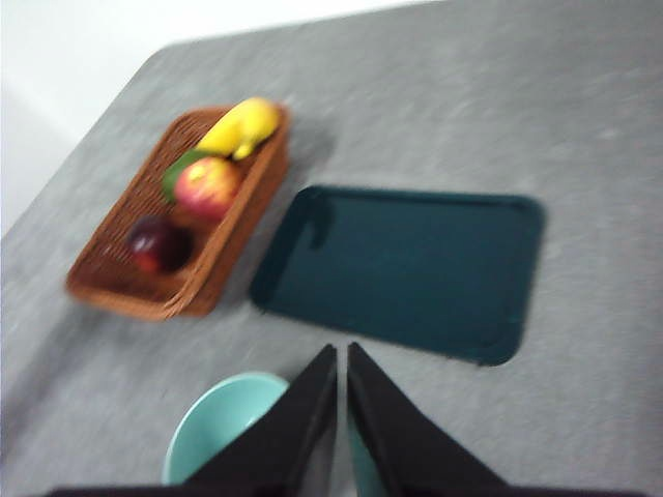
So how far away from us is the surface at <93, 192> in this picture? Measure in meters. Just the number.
0.735
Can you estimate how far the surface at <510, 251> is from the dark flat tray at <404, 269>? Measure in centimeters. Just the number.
9.3
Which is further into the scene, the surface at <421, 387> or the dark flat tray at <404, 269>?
dark flat tray at <404, 269>
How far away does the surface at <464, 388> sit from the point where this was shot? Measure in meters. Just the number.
0.356
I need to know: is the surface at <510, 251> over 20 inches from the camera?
No.
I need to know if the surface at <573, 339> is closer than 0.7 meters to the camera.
Yes.
